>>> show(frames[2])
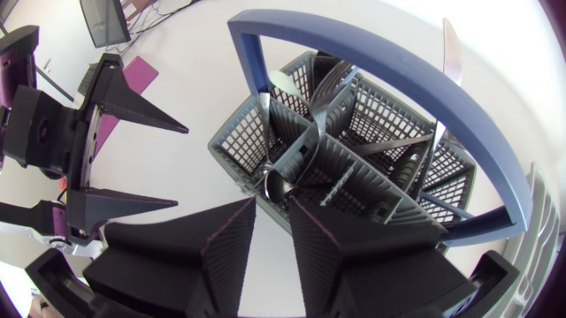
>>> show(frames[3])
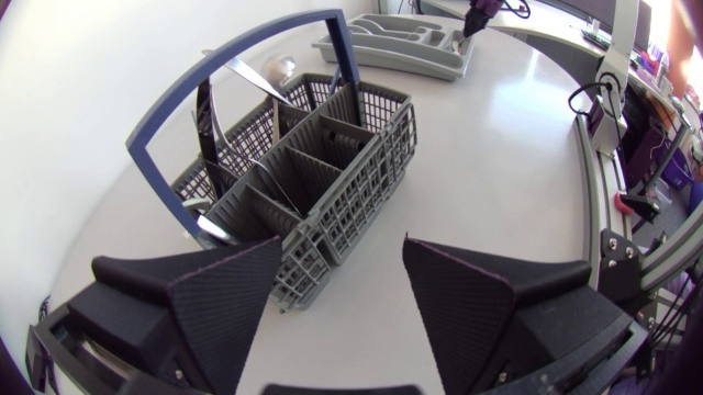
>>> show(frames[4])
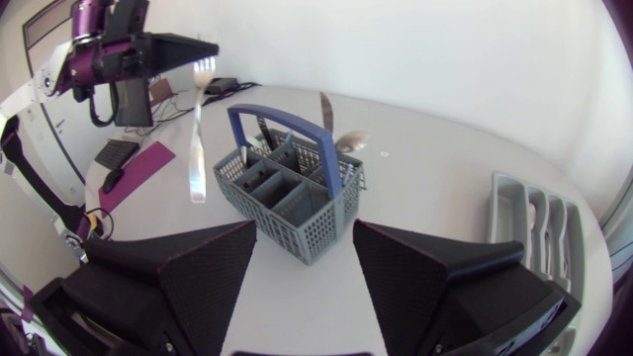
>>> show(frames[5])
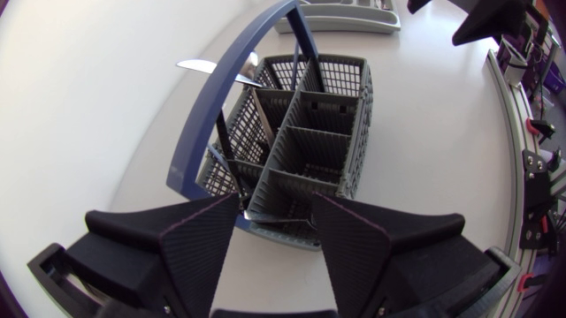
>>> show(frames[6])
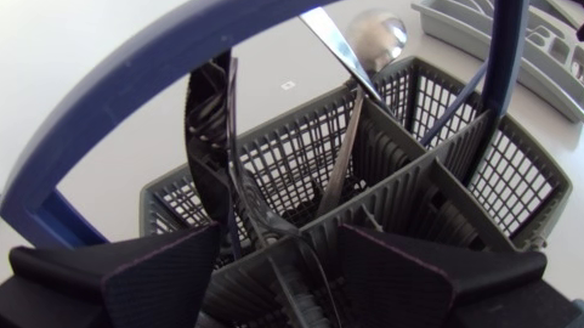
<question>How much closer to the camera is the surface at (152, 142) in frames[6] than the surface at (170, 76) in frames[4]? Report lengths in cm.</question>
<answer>138 cm.</answer>
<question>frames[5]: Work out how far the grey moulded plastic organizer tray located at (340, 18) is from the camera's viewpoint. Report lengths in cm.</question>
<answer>Roughly 39 cm.</answer>
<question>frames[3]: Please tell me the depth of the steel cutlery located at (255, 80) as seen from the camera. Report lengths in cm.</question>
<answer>Roughly 25 cm.</answer>
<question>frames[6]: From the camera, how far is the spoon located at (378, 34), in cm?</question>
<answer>Roughly 17 cm.</answer>
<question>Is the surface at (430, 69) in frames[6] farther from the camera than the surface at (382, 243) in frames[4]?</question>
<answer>Yes.</answer>
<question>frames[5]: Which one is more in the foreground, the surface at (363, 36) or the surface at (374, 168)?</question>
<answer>The surface at (374, 168).</answer>
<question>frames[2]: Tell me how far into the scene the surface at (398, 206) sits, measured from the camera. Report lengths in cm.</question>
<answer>Roughly 14 cm.</answer>
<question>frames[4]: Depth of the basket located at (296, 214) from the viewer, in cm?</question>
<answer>Roughly 33 cm.</answer>
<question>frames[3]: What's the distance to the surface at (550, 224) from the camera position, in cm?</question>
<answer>Roughly 23 cm.</answer>
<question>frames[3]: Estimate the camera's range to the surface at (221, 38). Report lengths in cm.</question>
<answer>Roughly 59 cm.</answer>
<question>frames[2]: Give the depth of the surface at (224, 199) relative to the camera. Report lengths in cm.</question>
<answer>Roughly 28 cm.</answer>
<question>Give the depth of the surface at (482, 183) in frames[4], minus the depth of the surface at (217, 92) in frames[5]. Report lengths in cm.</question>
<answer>29 cm.</answer>
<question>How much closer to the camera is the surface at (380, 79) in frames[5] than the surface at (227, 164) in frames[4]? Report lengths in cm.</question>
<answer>8 cm.</answer>
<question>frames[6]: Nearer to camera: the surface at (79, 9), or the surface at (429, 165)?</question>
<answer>The surface at (429, 165).</answer>
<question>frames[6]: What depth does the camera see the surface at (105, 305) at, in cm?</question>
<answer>Roughly 4 cm.</answer>
